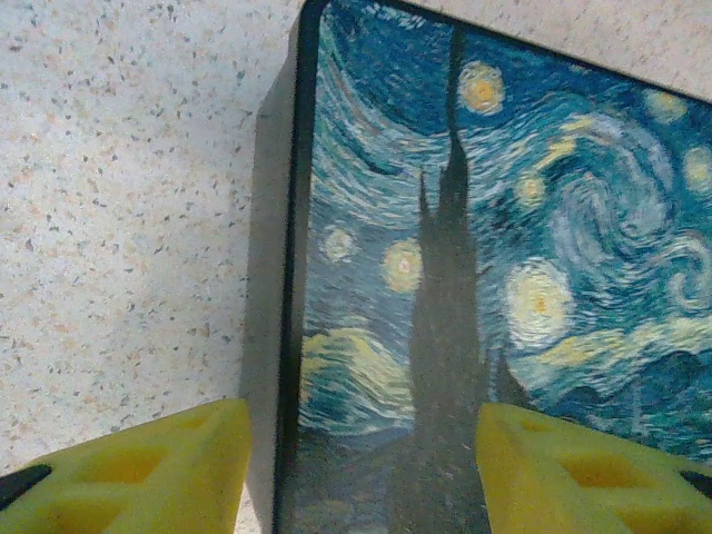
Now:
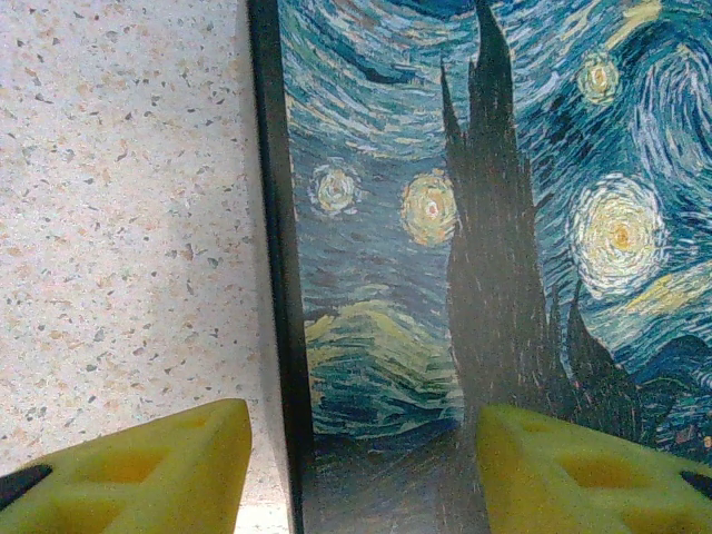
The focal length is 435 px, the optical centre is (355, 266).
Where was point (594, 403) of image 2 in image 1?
hidden
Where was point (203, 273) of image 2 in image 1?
[217, 348]
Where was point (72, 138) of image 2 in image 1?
[119, 234]
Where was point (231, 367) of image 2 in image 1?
hidden
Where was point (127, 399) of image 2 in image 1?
hidden
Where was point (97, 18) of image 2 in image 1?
[149, 140]
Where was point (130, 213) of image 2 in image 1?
[161, 297]
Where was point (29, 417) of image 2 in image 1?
hidden
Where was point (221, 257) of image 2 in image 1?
[233, 335]
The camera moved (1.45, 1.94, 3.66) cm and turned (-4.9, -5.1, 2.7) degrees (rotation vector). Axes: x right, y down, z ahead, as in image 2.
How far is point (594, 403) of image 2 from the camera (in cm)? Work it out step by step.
Same point in image 1: hidden, so can't triangulate
Estimated depth ~ 10.2 cm
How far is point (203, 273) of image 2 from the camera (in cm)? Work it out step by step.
Same point in image 1: (217, 348)
Lens distortion: small
Without the rotation = (217, 348) rotated by (4.9, 5.1, -2.7) degrees = (263, 314)
Shift in x = 263 - 203 = 60 px
Pixels from centre = 263 - 355 = -92 px
Depth = (focal length * move right - pixels from centre * move ahead) / shift = (435 * 1.45 - (-92) * 3.66) / 60 = (630.75 - (-336.72)) / 60 = 967.47 / 60 = 16.1 cm
